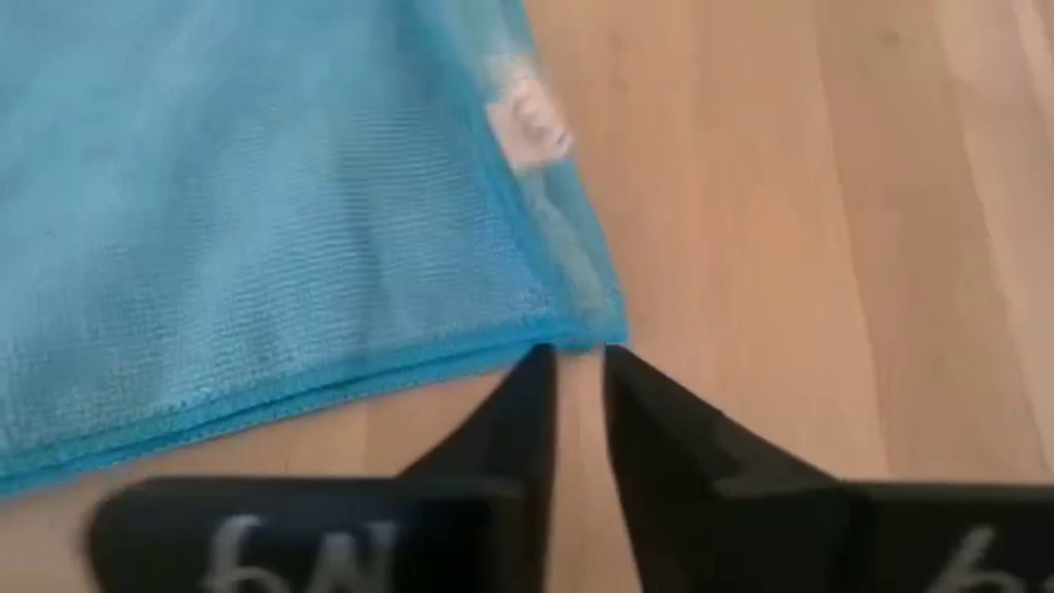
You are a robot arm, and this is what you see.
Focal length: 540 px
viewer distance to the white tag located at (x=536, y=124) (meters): 0.166
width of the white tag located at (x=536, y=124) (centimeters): 2.3
